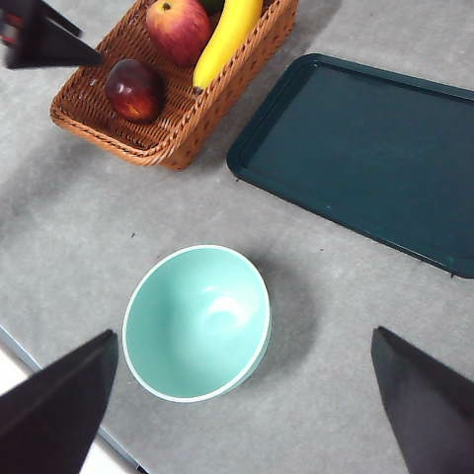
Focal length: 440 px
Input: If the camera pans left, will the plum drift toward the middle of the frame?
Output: Yes.
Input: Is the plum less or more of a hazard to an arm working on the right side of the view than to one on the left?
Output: Less.
